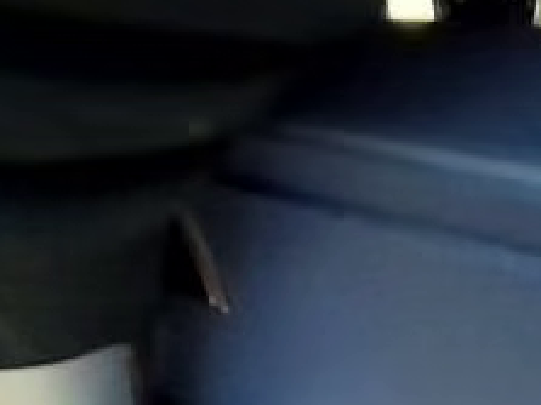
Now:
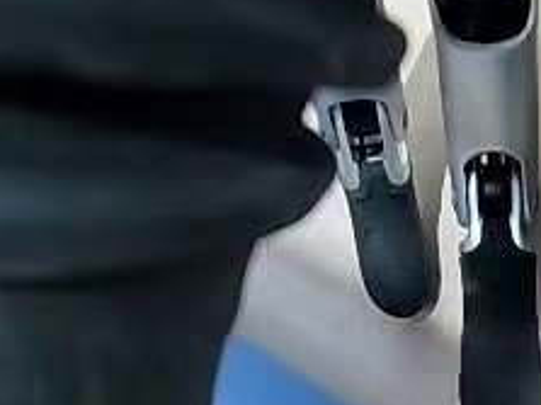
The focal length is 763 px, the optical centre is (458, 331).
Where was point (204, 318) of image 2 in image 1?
on the gripper
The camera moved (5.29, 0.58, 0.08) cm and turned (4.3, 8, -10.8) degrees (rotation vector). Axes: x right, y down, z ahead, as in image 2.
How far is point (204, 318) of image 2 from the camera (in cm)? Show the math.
Same point in image 1: it moves with the camera, so can't triangulate
Depth by eye ≈ 6.5 cm
